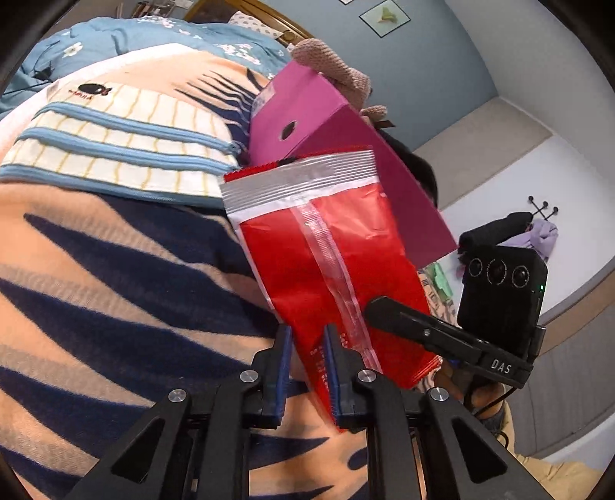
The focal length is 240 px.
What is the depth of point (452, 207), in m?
1.650
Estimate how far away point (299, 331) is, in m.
0.123
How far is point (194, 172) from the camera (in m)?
0.134
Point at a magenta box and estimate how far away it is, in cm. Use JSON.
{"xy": [300, 101], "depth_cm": 16.3}
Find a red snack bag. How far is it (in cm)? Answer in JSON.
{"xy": [312, 223], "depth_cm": 11.7}
